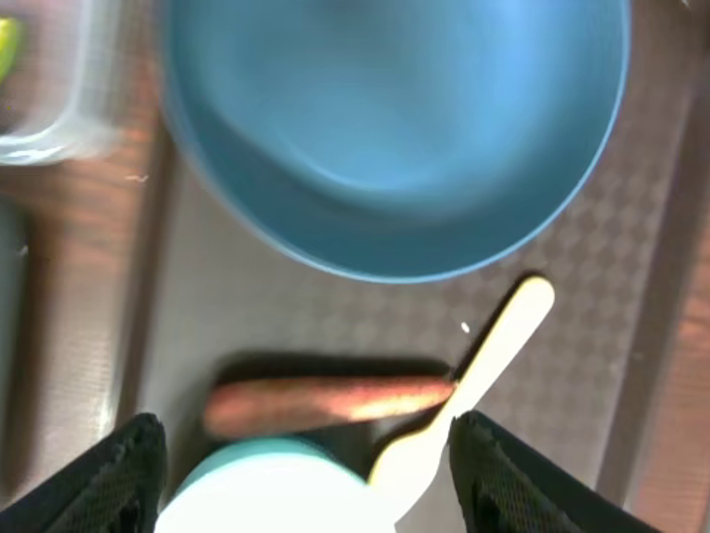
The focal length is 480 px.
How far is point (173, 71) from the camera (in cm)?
19.4
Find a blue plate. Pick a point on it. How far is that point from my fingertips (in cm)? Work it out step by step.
Where the fingertips would meet: at (298, 437), depth ≈ 9.5 cm
Blue plate: at (391, 123), depth ≈ 24.8 cm
Forward = object depth - fingertip depth = 24.8 - 9.5 = 15.3 cm
Right of the fingertips ≈ 4.6 cm
Down from the fingertips ≈ -10.8 cm
Straight-line distance = sqrt(forward^2 + right^2 + down^2) = sqrt(15.3^2 + 4.6^2 + (-10.8)^2) = 19.3 cm
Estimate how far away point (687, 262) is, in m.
0.285
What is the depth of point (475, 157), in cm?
25.0
